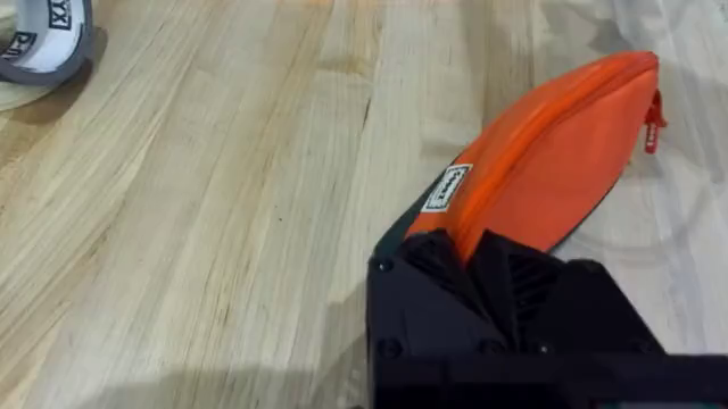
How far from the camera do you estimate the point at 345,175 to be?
0.287 meters

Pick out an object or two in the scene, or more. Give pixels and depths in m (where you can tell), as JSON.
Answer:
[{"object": "tape roll", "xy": [40, 40], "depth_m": 0.272}, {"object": "orange fabric", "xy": [546, 160]}]

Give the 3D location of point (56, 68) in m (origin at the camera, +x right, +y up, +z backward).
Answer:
(-0.189, 0.087, -0.257)

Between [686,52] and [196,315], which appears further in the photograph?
[686,52]

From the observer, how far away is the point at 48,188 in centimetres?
25.4

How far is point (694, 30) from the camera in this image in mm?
420

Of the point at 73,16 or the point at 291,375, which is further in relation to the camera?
the point at 73,16

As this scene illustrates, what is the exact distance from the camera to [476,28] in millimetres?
374

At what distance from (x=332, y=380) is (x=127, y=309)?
0.394ft

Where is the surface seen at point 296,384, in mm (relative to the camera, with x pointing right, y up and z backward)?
(-35, -96, -225)

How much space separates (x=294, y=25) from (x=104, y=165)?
183mm

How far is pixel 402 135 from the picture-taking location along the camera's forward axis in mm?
309

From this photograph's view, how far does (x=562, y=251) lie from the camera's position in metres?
0.284

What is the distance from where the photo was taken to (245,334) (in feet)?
0.763

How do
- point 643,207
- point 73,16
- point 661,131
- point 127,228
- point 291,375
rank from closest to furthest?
point 291,375 < point 127,228 < point 73,16 < point 643,207 < point 661,131

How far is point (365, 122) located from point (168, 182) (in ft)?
0.469

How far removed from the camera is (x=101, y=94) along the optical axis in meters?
0.289

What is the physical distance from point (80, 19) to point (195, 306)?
0.205m
